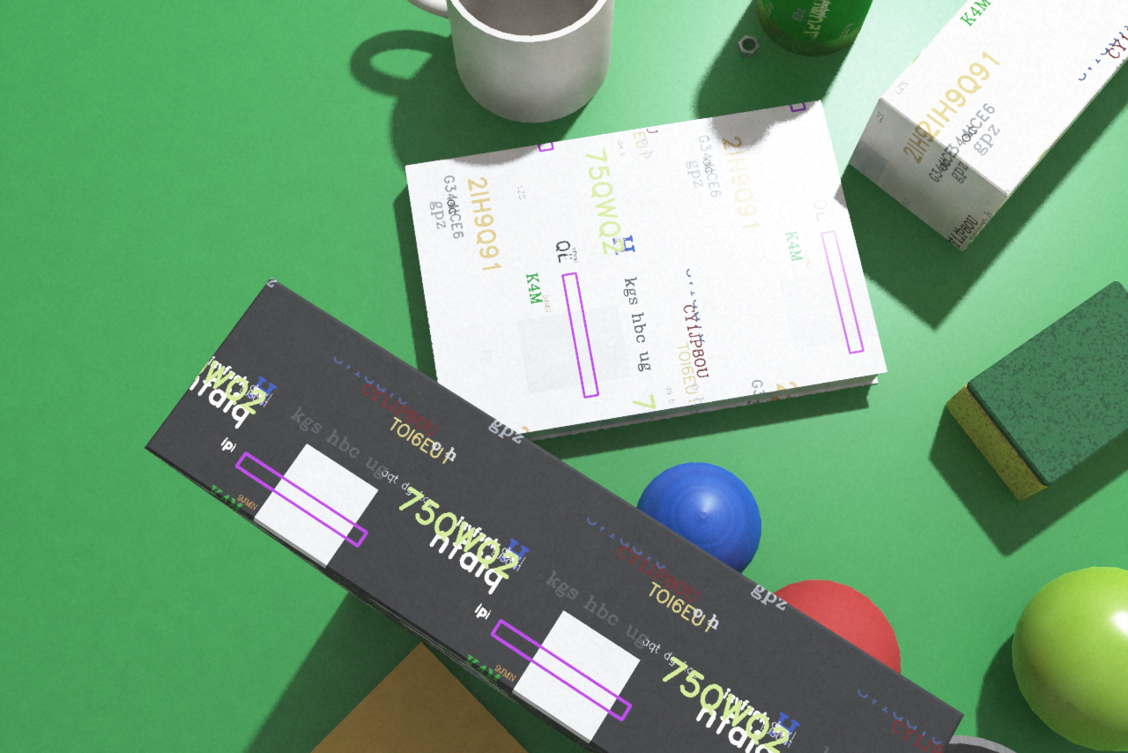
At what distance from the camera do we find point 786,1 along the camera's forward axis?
651 millimetres

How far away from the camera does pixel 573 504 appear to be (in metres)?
0.312

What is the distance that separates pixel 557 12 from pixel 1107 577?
1.248ft

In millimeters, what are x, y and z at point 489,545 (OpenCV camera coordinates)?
(-17, 39, 310)

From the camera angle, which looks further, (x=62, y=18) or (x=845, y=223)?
(x=62, y=18)

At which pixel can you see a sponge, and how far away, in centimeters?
[1052, 396], 59.6 centimeters

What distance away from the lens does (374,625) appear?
61.0cm

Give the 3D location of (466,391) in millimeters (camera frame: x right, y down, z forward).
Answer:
(-45, 7, 619)

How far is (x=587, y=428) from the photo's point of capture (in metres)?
0.633

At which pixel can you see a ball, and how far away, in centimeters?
[707,510], 56.7 centimeters

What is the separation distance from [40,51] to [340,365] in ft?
1.499

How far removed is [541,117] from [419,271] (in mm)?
100

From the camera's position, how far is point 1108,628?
0.541 m

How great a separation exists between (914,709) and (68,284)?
1.621ft

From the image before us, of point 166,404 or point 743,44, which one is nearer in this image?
point 166,404

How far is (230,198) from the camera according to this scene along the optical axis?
2.186ft

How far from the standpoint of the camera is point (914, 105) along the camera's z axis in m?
0.602

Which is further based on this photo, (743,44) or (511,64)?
(743,44)

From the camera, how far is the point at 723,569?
1.011 feet
